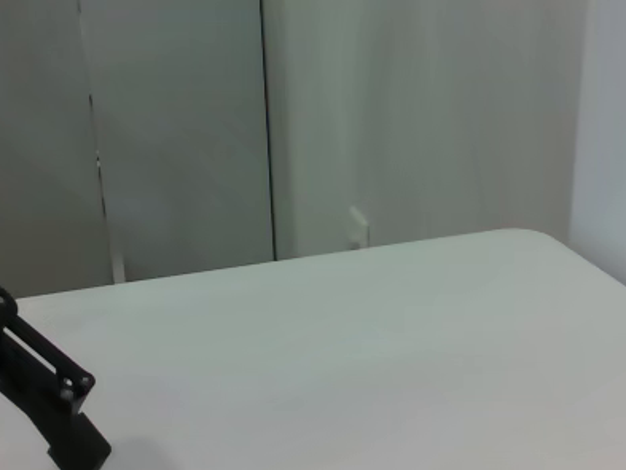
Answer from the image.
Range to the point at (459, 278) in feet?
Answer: 2.3
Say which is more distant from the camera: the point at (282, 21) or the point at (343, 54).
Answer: point at (282, 21)
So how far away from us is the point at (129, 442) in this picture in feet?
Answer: 1.7
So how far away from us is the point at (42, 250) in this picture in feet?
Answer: 5.6
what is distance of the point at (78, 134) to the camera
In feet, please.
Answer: 5.3
